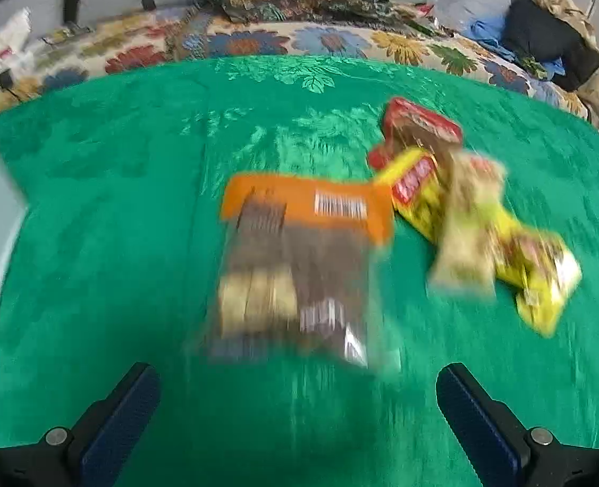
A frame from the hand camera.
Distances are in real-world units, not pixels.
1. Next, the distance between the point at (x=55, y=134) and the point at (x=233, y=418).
~31.2 cm
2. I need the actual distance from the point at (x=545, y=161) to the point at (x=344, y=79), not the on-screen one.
~24.8 cm
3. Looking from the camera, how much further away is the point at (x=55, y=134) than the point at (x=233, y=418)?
~11.8 cm
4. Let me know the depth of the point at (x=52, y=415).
~11.7 cm
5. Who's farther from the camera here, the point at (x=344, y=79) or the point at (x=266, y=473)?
the point at (x=344, y=79)
